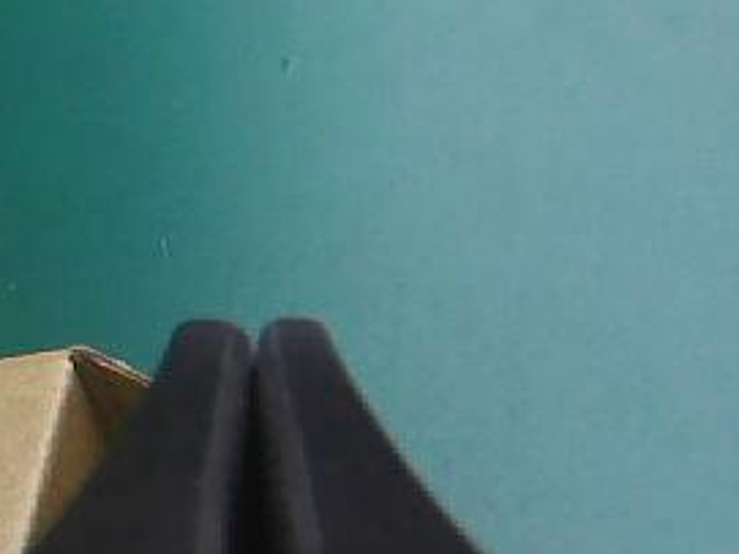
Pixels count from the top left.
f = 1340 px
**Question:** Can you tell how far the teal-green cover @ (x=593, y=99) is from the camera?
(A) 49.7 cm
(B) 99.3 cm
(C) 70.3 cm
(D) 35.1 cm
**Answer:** A

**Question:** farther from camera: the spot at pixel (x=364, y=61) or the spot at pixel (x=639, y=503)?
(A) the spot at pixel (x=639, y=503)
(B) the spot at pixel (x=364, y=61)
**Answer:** B

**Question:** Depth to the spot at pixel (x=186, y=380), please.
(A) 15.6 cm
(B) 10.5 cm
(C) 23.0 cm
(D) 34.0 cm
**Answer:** B

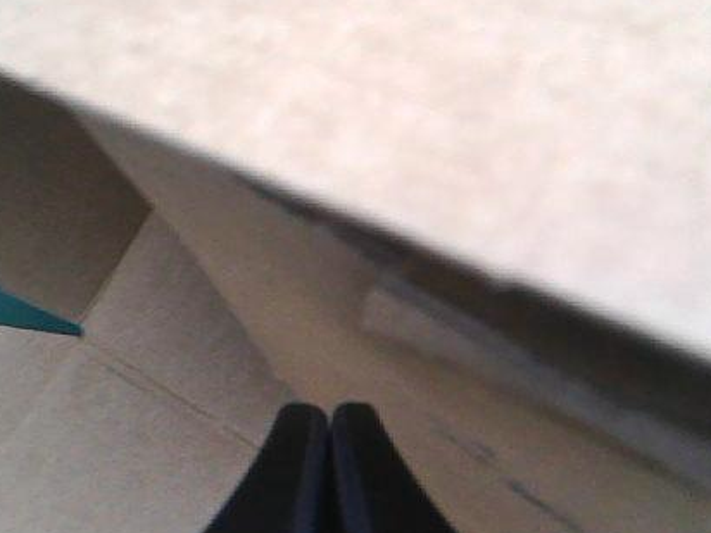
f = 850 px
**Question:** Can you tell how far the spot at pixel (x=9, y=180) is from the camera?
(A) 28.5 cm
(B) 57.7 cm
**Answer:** A

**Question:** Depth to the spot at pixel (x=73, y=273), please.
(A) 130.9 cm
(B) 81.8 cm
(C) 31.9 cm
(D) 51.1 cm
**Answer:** C

